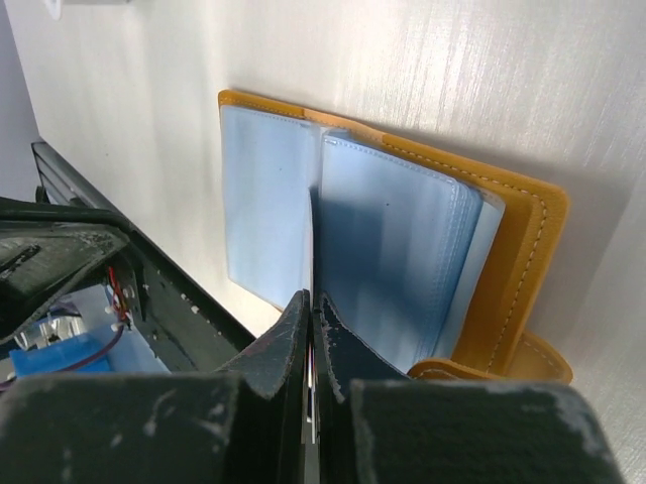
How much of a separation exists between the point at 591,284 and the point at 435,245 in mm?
40

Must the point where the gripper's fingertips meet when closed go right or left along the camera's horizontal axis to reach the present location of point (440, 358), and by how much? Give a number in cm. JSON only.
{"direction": "right", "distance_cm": 3.9}

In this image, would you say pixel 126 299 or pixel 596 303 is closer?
pixel 596 303

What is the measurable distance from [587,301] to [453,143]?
0.06 meters

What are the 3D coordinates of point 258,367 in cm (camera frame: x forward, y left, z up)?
(7.9, 1.3, -2.4)

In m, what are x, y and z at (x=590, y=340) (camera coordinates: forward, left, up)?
(0.104, -0.071, -0.025)

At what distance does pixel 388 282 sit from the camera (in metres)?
0.13

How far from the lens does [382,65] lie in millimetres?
125

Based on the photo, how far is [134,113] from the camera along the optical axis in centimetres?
28.3

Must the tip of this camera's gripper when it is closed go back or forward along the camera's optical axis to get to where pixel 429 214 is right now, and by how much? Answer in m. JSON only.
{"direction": "back", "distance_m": 0.035}

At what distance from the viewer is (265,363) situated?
0.08 meters

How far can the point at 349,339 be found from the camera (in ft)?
0.32

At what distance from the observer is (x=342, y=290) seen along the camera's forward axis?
0.493ft

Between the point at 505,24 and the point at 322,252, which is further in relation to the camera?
the point at 322,252

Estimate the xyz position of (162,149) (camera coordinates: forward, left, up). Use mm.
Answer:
(267, 109, 65)

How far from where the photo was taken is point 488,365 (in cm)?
12.0

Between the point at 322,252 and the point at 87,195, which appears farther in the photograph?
the point at 87,195

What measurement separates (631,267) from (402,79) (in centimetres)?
8.0

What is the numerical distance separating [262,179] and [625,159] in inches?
4.97

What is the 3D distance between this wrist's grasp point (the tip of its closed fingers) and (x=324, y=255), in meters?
0.02

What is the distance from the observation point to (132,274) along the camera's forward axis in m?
0.38

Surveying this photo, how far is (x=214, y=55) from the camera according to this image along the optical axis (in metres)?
0.19

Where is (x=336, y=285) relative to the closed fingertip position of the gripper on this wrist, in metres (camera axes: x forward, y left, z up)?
(0.003, -0.009, 0.005)

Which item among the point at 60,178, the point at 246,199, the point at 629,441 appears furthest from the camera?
the point at 60,178

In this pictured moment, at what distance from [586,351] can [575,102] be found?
0.07 m

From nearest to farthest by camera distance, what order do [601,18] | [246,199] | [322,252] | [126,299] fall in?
1. [601,18]
2. [322,252]
3. [246,199]
4. [126,299]

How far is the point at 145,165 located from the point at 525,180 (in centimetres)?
27.3
